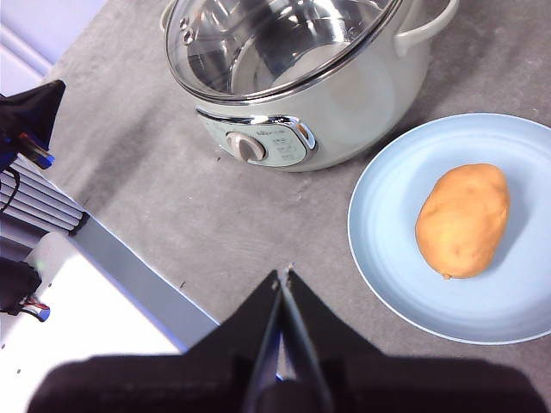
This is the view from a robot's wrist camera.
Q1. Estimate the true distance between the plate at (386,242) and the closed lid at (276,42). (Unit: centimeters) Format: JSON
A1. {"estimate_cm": 27.0}

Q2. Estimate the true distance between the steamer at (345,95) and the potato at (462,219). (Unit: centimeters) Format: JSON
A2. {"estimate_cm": 13.3}

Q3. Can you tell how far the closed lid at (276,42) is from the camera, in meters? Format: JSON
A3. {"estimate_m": 0.461}

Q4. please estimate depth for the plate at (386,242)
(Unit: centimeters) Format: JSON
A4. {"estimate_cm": 35.8}

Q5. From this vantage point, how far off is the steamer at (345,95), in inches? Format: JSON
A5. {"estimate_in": 12.4}

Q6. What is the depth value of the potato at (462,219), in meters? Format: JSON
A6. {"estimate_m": 0.287}

